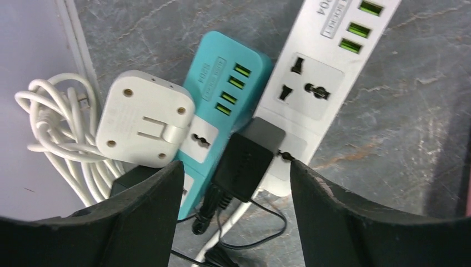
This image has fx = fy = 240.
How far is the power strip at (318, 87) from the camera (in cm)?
15.2
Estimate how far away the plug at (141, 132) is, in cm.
17.6
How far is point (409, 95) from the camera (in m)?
0.163
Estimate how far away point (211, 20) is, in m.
0.194
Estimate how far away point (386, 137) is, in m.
0.174
